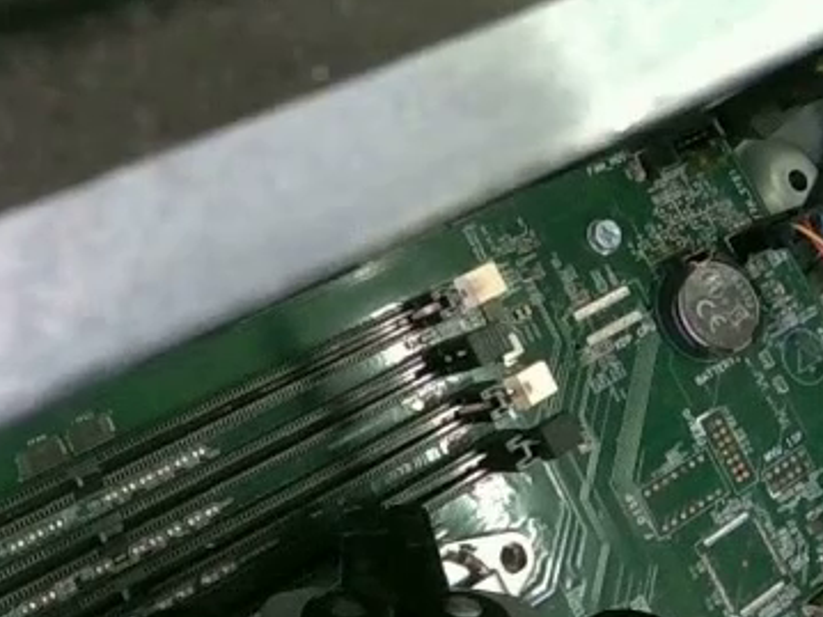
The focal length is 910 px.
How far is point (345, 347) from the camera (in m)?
0.176
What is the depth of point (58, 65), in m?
0.026
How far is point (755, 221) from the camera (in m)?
0.209
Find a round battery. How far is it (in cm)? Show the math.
Location: (714, 299)
Edges: (717, 260), (717, 354)
Span in the image = 354 − 260 = 94 px
True span ≈ 2.0 cm
Distance = focal length × true span / span in the image = 910 × 2.0 / 94 = 19.4 cm
